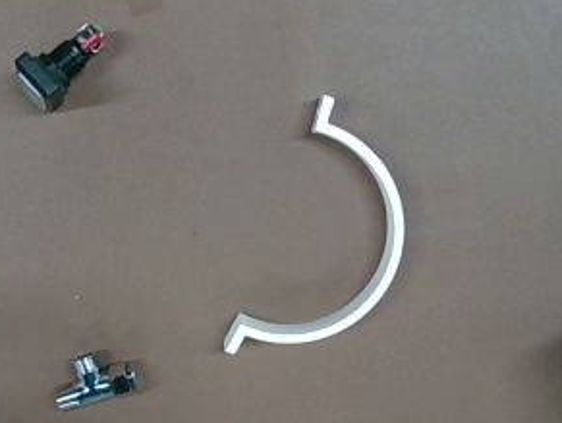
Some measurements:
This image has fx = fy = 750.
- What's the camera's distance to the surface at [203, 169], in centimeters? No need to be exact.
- 54 cm
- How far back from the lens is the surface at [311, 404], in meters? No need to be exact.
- 0.56 m
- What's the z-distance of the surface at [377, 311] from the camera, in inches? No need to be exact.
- 22 in
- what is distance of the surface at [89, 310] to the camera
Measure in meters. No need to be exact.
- 0.54 m
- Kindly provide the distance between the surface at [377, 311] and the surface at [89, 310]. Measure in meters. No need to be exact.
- 0.21 m
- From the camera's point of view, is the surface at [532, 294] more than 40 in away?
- no
